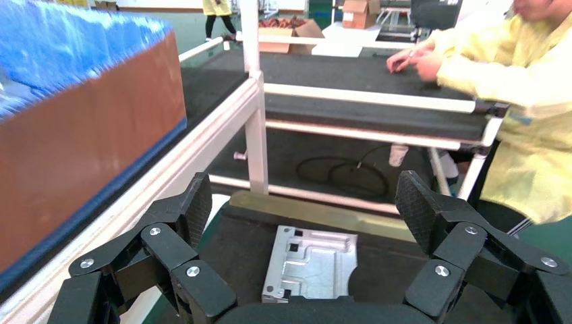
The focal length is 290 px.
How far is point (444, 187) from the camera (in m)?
1.083
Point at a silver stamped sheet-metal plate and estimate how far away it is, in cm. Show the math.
Position in the image: (312, 264)
Edges: (269, 263), (350, 273)
Size in the image = √((350 - 269)² + (273 - 263)²) = 82 px
Real size ≈ 11.0 cm
Depth = focal length × real size / size in the image = 290 × 11.0 / 82 = 38.9 cm
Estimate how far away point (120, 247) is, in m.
0.098
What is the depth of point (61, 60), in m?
0.301
